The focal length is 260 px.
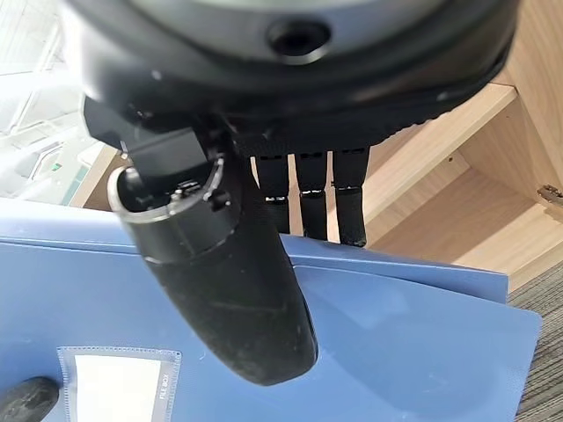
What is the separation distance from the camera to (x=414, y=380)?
0.425 ft

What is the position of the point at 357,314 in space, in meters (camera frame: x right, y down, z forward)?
(0.033, 0.040, 0.113)

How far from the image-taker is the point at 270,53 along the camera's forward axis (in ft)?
0.154

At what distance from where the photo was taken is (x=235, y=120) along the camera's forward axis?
0.197ft

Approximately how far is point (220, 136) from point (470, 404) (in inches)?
7.44

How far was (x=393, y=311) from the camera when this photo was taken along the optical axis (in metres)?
0.113

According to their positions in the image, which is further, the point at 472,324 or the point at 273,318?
the point at 472,324

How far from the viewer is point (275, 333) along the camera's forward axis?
0.261ft

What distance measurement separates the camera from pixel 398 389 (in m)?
0.128

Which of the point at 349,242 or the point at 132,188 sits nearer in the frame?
the point at 132,188

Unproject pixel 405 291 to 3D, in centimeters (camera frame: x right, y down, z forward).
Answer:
(5.2, 3.0, 11.1)

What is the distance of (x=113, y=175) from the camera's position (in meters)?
0.064

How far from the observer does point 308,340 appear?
0.088 m

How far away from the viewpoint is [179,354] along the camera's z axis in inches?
4.47

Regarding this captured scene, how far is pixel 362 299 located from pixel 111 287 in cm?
10.1

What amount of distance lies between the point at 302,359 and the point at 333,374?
0.145 ft

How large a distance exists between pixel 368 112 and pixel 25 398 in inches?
6.83

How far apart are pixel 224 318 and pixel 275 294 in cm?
1.6

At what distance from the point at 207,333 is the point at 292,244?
5.0 cm

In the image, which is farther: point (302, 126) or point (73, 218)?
point (73, 218)

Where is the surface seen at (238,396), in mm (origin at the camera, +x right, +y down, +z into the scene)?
(-19, 81, 121)
